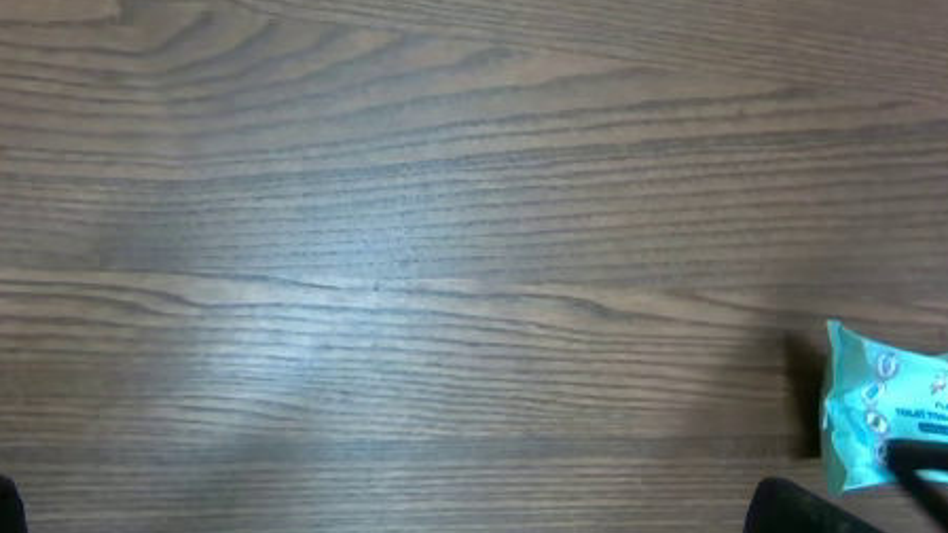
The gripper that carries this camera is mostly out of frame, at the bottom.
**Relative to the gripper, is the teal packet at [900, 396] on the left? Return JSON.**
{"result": false}

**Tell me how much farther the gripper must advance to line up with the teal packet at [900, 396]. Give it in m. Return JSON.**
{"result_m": 0.197}

